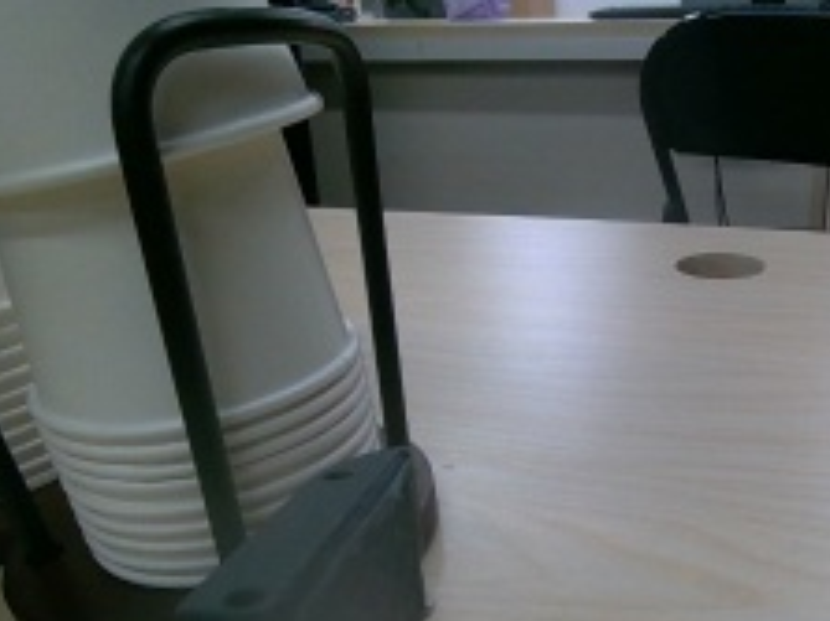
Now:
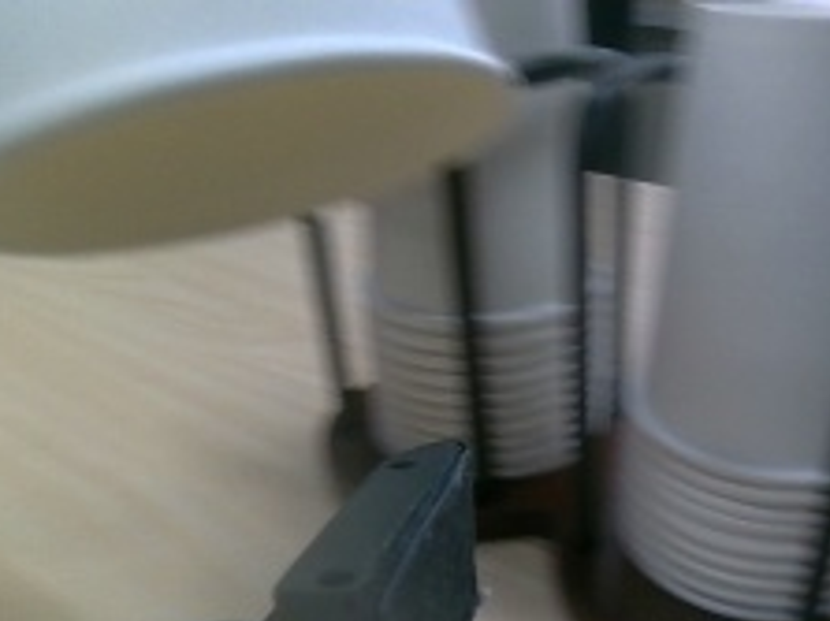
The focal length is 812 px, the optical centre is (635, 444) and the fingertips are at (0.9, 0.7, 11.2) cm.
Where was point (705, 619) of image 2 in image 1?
[150, 596]
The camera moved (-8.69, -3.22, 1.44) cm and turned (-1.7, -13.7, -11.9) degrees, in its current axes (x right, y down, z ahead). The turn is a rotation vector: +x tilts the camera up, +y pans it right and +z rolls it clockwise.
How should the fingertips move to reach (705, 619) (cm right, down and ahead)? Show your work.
Match in image 1: (150, 596)
Lens distortion: small
With the camera's turn undone = (150, 596) rotated by (1.7, 13.7, 11.9) degrees = (369, 484)
Shift in x = 369 - 705 = -336 px
Pixels from centre = 369 - 635 = -266 px
Depth = (focal length * move right - pixels from centre * move ahead) / shift = (812 * (-8.69) - (-266) * 1.44) / (-336) = (-7056.28 - (-383.04)) / (-336) = -6673.24 / (-336) = 19.9 cm
Right of the camera = (x - centre x) * depth / focal length = (705 - 635) * 19.9 / 812 = 1.7 cm
Down from the camera = (y - centre y) * depth / focal length = (619 - 444) * 19.9 / 812 = 4.3 cm
From the fingertips = (right, down, depth) - fingertips = (1.7, 4.3, 19.9) - (0.9, 0.7, 11.2) = (0.8, 3.6, 8.7) cm
Between the fingers? no
